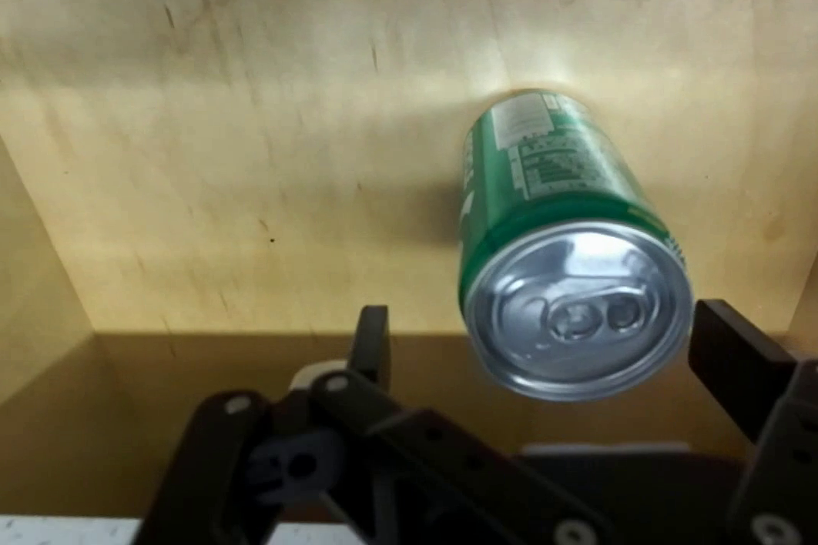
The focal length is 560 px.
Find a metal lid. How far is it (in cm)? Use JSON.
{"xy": [578, 303], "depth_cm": 13.3}
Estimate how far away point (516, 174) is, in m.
0.149
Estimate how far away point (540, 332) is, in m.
0.138
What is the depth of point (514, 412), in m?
0.296
